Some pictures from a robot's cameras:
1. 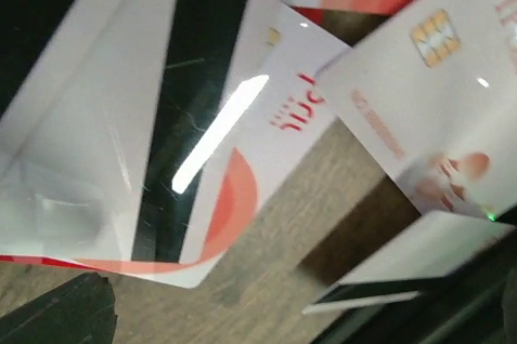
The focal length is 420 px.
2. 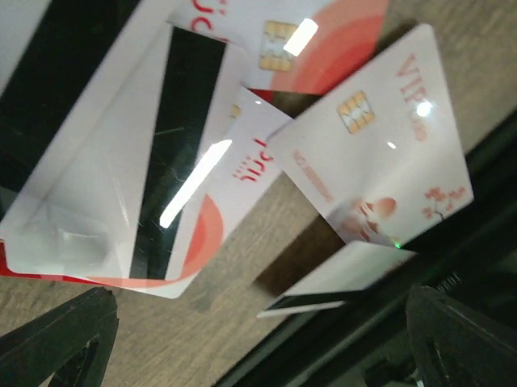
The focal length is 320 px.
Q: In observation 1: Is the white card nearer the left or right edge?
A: Right.
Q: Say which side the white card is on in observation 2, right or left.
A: Right.
